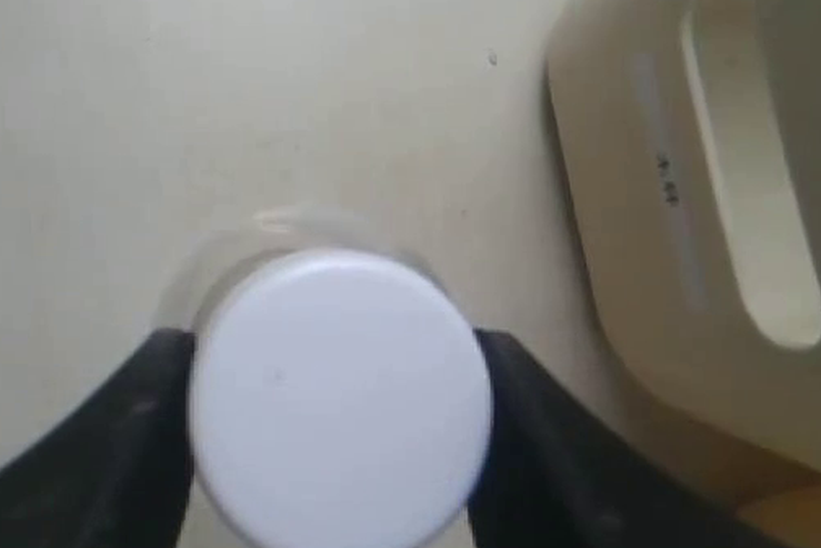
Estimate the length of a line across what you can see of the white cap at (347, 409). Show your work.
Physical size ≈ 3.5 cm
Edges: (189, 409), (492, 409)
Size in pixels = 492 − 189 = 303 px
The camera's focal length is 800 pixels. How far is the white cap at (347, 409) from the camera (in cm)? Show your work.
Distance = focal length × physical size / size in pixels = 800 × 3.5 / 303 = 9.2 cm
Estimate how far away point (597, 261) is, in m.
0.239
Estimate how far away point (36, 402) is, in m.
0.232
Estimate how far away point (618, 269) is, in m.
0.226
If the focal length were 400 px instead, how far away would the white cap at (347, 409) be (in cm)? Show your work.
Distance = focal length × physical size / size in pixels = 400 × 3.5 / 303 = 4.6 cm
